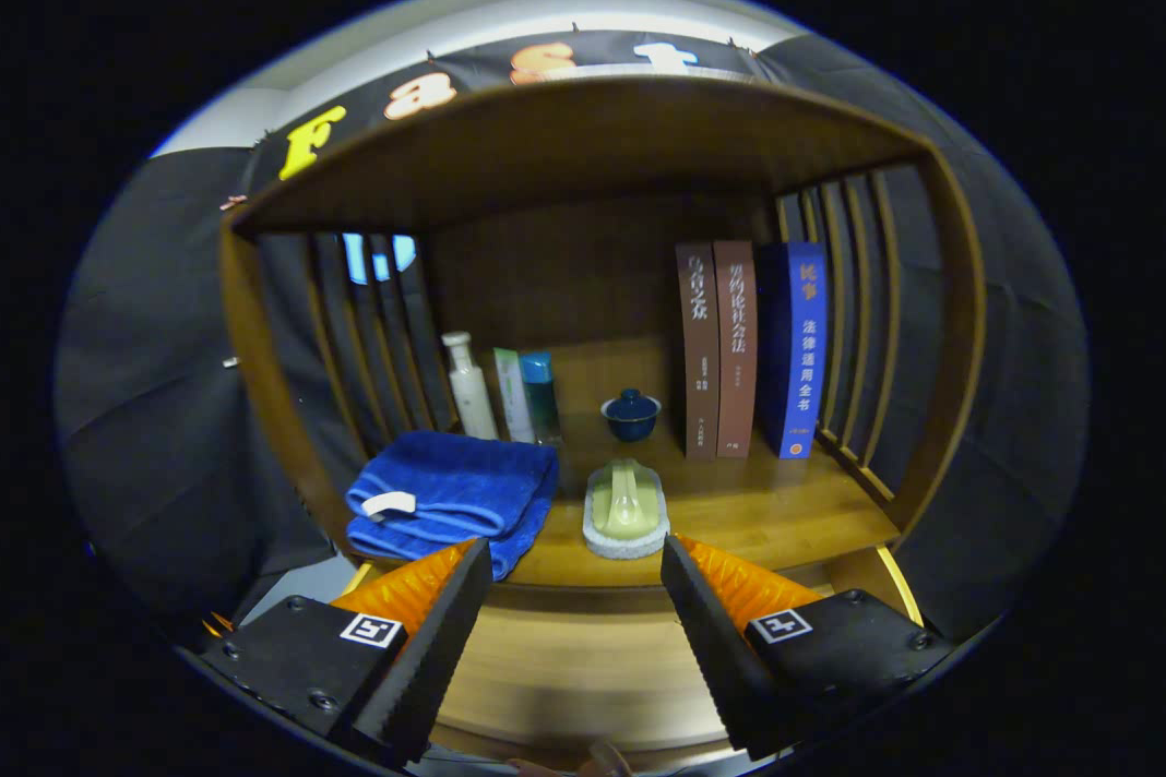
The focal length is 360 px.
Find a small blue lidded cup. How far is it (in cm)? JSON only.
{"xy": [631, 415], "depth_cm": 41.9}
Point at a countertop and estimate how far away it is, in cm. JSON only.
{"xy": [742, 523], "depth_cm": 27.6}
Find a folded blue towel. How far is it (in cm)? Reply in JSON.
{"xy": [453, 494], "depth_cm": 28.1}
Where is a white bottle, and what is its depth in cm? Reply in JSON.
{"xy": [468, 384], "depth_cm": 43.1}
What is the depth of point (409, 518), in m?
0.27
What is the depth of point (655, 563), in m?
0.25
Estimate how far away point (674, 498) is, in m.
0.33
